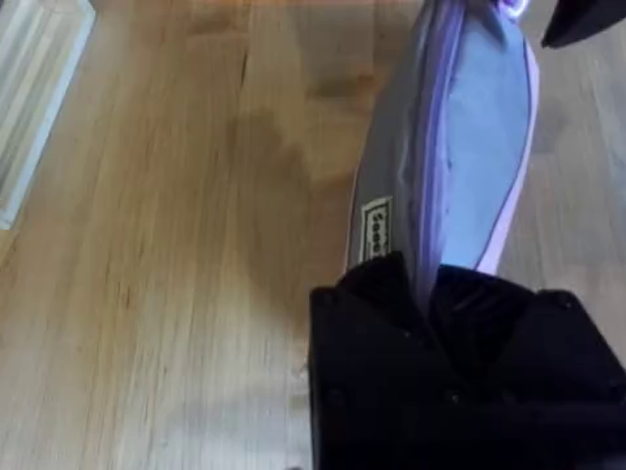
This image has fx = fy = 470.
> What is the depth value of the spot at <206, 148>?
Roughly 316 mm.
> What is the depth value of the spot at <557, 223>?
Roughly 276 mm.
> What is the depth value of the spot at <56, 451>?
Roughly 253 mm.
> What is the depth value of the spot at <316, 149>?
Roughly 308 mm.
